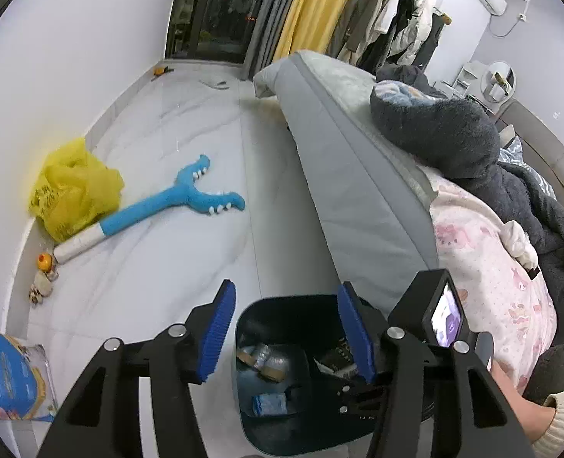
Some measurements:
Check whether the distance from the camera to the spot at column 402, row 76 exceeds 420 mm. Return a boolean. -> true
Between the spot at column 220, row 66 and the spot at column 346, row 42, which is nearer the lens? -> the spot at column 346, row 42
What's the distance from my viewpoint to the spot at column 379, row 227, in millimeters? A rough figure will do. -> 378 mm
For the log: distance between the spot at column 220, row 66 and the spot at column 379, row 349, in millimeters? A rough figure will do. -> 2174 mm
Pick the nearer of the spot at column 133, row 108 and the spot at column 379, row 349. -> the spot at column 379, row 349
Estimate the camera's range to the spot at column 444, row 138. Answer in millimeters. A rough figure will do. -> 287 mm
